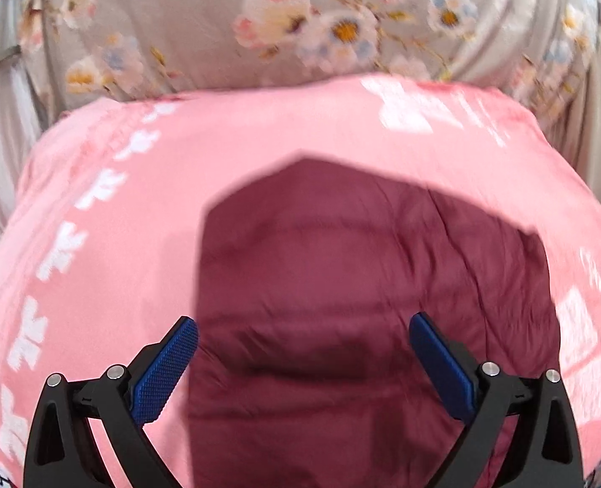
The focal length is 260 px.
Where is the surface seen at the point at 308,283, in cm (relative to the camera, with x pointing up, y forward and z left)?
(-2.3, 14.8, -0.5)

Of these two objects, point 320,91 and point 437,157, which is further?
point 320,91

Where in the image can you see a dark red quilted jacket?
[365,295]

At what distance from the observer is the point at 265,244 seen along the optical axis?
0.545 ft

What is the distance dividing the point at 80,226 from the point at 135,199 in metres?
0.113

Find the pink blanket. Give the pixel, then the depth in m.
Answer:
(124,270), 0.253 m

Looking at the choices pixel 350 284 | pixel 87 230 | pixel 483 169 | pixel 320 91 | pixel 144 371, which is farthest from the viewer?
pixel 320 91

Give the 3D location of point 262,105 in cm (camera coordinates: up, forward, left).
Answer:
(30.9, 51.4, 8.6)

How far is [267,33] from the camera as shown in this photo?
447mm

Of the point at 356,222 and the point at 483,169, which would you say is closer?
the point at 356,222

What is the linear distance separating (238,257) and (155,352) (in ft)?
0.323

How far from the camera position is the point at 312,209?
0.167 m

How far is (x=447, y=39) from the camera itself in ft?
1.487

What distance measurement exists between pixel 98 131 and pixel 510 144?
3.256 ft

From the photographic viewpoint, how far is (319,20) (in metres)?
0.430

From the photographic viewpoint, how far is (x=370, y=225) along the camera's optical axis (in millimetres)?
164

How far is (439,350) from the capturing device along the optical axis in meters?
0.080

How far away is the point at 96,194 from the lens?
0.360 m

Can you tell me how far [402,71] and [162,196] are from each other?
693 millimetres
